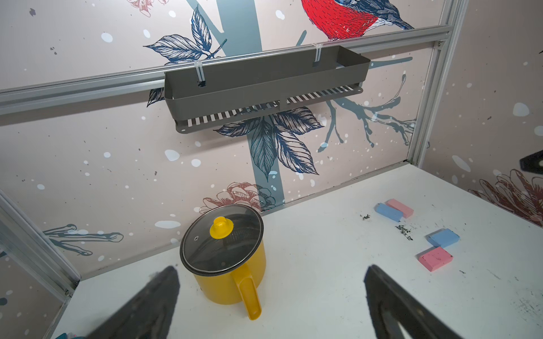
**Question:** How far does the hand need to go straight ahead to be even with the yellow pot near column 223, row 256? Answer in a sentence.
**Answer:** I'd say 18.2 cm.

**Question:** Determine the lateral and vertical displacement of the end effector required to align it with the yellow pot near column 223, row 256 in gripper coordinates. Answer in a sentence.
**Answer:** Shift 8.6 cm left and 21.1 cm down.

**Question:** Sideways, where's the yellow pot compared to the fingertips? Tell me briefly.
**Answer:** 8.6 cm left or so.

